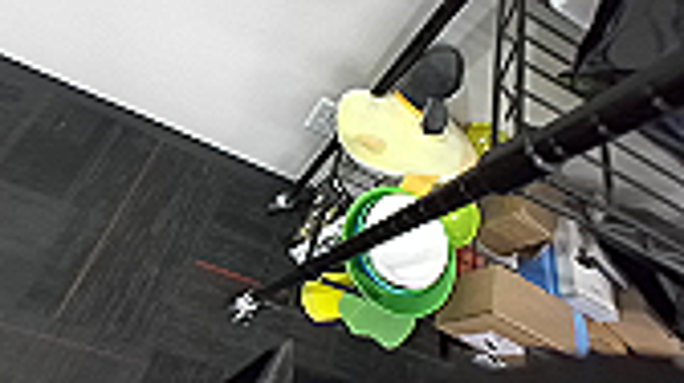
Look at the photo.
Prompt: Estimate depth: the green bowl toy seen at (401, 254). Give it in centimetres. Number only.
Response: 54.4

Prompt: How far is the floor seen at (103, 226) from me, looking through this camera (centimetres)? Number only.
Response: 97.8

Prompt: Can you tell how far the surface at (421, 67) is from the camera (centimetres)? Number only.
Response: 57.3

